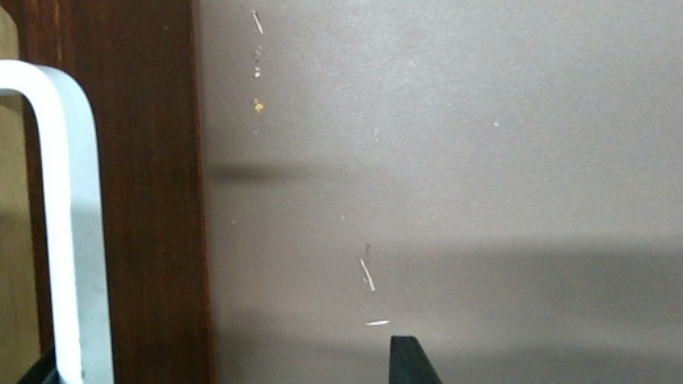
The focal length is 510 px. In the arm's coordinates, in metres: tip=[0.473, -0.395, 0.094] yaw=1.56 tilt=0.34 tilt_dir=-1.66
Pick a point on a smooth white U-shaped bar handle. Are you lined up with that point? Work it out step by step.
Smooth white U-shaped bar handle: at (61, 104)
Going straight down, the gripper lands at: (321, 263)
Gap right in the picture ≈ -0.024 m
Gap up in the picture ≈ 0.078 m
Picture right, in the arm's axes = (cos(yaw), sin(yaw)) = (cos(1.56), sin(1.56)) = (0.011, 1.000)
Picture up, in the arm's axes = (-sin(yaw), cos(yaw)) = (-1.000, 0.011)
Move = gap right × picture right + gap up × picture up = -0.024 × (0.011, 1.000) + 0.078 × (-1.000, 0.011) = (-0.078, -0.023) m
Goal = tip + move = (0.473, -0.395) + (-0.078, -0.023) = (0.395, -0.418) m
Length of the move = √((-0.078)² + (-0.023)²) = 0.081 m
Lined up (within 0.02 m)? 0.081 ≥ 0.02, so no
